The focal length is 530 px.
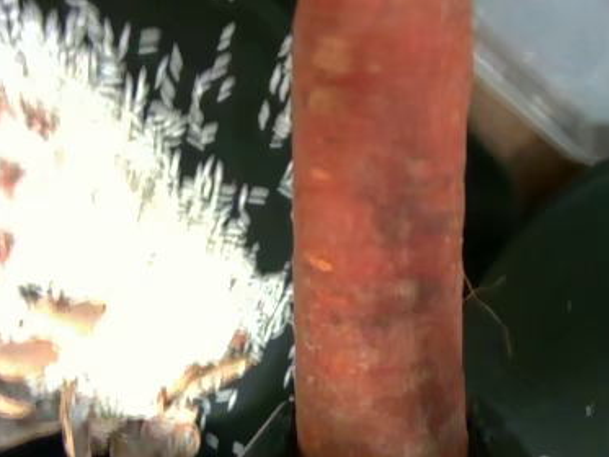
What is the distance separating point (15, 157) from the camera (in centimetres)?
19.2

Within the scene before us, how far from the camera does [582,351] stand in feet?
0.943

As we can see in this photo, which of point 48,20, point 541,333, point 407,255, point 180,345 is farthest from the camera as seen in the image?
point 541,333

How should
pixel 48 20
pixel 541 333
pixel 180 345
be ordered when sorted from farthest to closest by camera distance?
pixel 541 333 → pixel 180 345 → pixel 48 20

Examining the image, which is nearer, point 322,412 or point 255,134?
point 322,412

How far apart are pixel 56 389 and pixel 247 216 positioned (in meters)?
0.089

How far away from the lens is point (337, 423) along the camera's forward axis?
7.0cm

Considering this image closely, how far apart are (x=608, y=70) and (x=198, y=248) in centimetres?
17.6

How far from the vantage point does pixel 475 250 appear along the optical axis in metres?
0.253

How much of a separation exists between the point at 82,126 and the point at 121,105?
0.015m

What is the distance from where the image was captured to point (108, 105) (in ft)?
0.650

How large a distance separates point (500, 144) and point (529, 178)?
26 millimetres

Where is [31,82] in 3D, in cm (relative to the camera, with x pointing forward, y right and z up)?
(19.1, -8.8, 4.8)

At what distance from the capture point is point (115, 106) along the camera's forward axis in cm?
19.9

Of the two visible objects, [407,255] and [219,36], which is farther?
[219,36]

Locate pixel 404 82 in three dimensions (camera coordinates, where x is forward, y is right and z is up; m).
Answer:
(0.062, 0.012, 0.017)

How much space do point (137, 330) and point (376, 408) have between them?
0.158 meters

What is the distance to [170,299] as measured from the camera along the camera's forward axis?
0.211 m

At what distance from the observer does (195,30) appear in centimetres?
20.4

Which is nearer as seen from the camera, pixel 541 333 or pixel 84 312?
pixel 84 312

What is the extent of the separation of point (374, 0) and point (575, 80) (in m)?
0.201

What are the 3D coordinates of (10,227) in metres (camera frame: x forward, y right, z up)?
(0.192, -0.096, 0.000)

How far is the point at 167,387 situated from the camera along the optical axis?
0.212 metres
